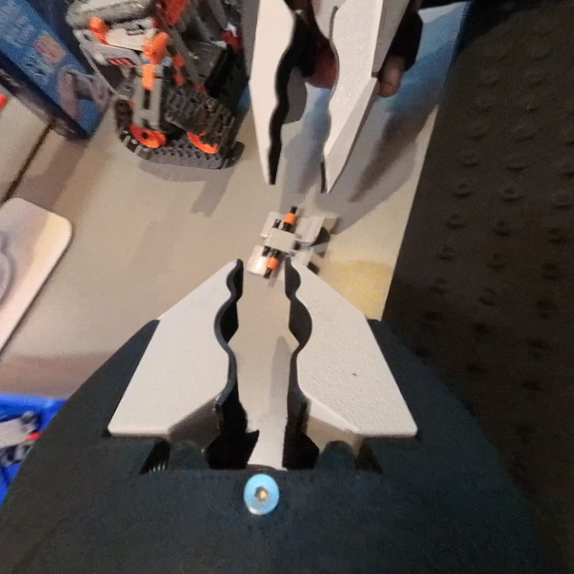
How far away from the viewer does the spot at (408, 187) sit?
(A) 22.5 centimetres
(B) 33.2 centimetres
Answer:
A
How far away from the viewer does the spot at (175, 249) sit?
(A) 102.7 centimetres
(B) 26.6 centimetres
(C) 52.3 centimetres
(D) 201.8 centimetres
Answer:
B
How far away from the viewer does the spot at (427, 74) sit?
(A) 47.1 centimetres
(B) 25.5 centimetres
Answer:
B
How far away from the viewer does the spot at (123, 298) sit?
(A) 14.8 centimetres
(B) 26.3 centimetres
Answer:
B
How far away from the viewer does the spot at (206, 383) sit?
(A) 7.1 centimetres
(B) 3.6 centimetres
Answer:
A
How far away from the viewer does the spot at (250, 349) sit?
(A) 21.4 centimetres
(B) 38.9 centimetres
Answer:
A
